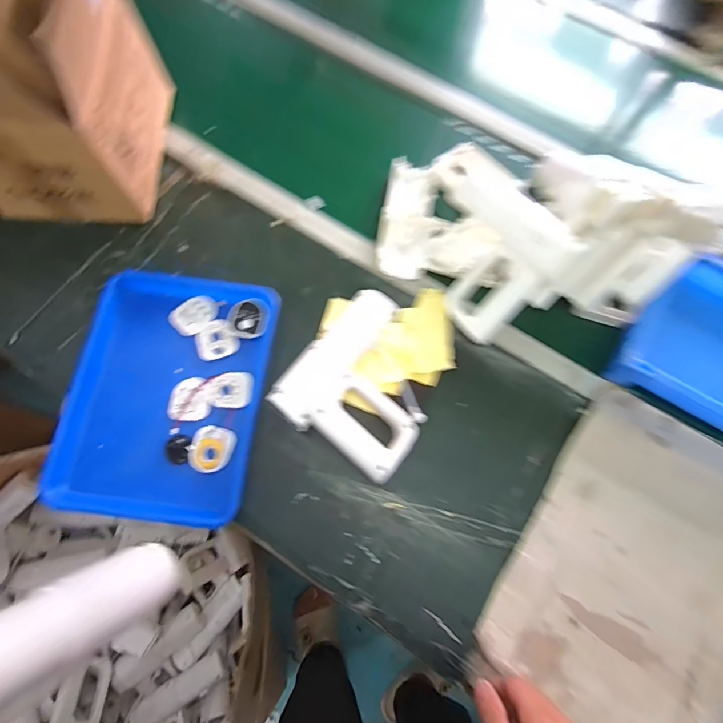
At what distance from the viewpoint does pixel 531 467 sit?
1.933ft

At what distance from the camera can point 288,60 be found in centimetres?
98.0

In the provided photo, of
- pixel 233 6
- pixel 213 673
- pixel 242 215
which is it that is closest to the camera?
pixel 242 215

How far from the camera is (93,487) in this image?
559 mm

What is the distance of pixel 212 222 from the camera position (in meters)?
0.70

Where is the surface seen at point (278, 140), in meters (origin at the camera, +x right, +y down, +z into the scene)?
(-0.203, -0.541, 1.036)

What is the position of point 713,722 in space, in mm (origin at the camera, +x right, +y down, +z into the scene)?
(414, 424, 498)

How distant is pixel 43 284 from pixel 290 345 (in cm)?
40.4

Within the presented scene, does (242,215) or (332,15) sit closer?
(242,215)

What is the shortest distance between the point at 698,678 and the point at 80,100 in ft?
3.34

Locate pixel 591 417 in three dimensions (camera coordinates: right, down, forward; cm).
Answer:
(32.8, 8.0, 60.4)

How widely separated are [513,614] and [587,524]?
149 mm

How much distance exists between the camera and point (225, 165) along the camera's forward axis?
2.355 feet

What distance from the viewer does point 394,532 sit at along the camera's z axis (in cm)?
56.1

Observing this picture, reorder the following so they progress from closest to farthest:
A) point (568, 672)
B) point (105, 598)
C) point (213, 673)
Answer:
point (105, 598)
point (568, 672)
point (213, 673)

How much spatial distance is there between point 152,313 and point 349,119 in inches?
29.64

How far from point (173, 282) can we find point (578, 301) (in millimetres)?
612

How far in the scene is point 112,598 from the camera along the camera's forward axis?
1.103 feet

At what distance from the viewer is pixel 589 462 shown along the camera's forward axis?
58.7 cm

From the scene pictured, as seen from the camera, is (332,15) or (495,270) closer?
(495,270)

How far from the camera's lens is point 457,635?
0.52m

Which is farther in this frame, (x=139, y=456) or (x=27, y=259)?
(x=27, y=259)

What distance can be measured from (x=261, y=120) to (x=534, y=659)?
45.11 inches
